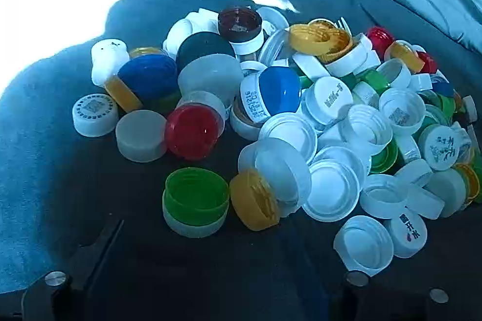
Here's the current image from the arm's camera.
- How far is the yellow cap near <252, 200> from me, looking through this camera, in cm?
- 13.3 cm
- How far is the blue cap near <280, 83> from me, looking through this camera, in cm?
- 15.7 cm
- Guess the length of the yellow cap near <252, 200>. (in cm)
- 2.9 cm
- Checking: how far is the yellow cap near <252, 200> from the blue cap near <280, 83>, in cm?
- 6.6 cm
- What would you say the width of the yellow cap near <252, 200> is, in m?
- 0.019 m
